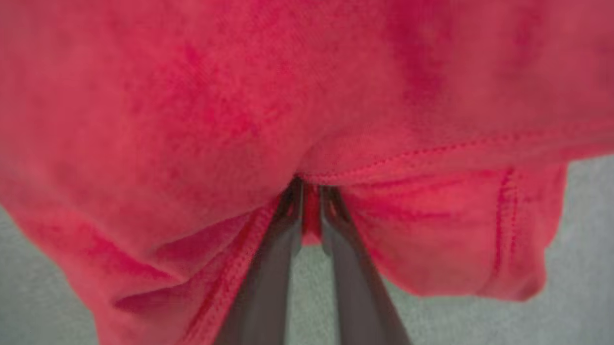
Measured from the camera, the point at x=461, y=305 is 4 inches away.
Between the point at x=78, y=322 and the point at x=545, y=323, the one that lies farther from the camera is the point at x=545, y=323.
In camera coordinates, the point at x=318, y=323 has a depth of 4 inches.
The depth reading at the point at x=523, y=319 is 5 inches.
